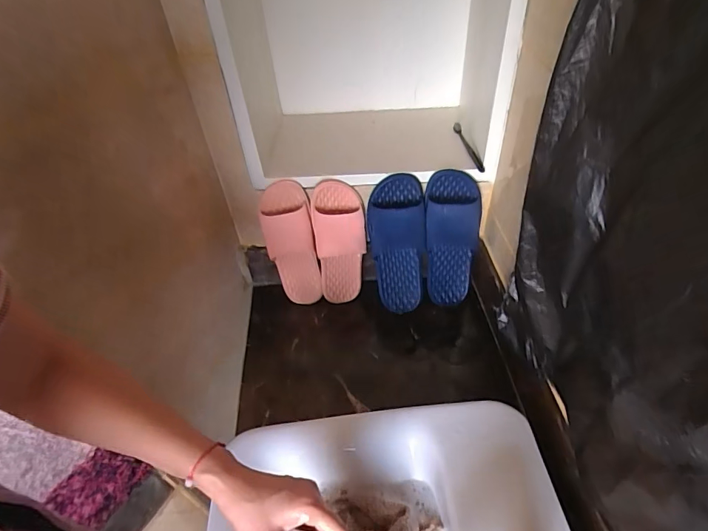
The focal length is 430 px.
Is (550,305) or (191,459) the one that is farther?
(550,305)

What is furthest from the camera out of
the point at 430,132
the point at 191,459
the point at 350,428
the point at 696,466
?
the point at 430,132

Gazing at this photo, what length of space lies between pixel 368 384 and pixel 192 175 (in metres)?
0.521

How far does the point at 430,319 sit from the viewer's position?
87.5 cm

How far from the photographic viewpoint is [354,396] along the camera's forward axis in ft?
2.490

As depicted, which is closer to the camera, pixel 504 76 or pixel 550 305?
pixel 550 305

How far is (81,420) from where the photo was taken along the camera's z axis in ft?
1.319

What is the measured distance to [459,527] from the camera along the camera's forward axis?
1.784ft

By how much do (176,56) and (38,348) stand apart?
475mm

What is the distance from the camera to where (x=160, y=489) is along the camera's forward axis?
128.4 centimetres

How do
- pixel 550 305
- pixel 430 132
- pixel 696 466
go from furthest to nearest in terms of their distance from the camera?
pixel 430 132, pixel 550 305, pixel 696 466

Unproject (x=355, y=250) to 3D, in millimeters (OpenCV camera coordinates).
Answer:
(4, -29, 822)

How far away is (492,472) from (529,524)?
0.234ft

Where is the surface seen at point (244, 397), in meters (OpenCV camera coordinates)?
(-0.197, 0.238, 0.772)

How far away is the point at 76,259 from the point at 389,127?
67.4cm

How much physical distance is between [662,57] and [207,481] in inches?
20.57

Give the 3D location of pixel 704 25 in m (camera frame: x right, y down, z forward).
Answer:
(0.236, -0.162, 0.282)

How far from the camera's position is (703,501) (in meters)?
0.280

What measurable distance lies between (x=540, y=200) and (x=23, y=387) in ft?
1.773

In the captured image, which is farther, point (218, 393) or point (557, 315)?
point (218, 393)

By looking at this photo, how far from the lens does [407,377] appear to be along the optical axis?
0.799 metres

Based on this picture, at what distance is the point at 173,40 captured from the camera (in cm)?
65.5

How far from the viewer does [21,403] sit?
391mm
